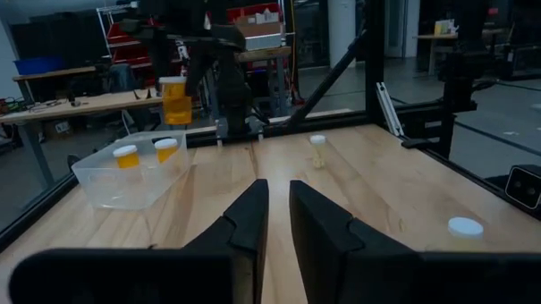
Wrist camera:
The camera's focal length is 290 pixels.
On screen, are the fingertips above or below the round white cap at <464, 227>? In the photo, the fingertips are above the round white cap at <464, 227>.
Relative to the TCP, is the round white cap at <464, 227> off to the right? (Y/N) Y.
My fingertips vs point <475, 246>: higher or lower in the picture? The fingertips are higher in the picture.
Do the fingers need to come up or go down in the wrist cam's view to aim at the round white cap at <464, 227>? Down, in the image.
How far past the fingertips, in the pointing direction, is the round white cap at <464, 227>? The round white cap at <464, 227>: 128 mm.
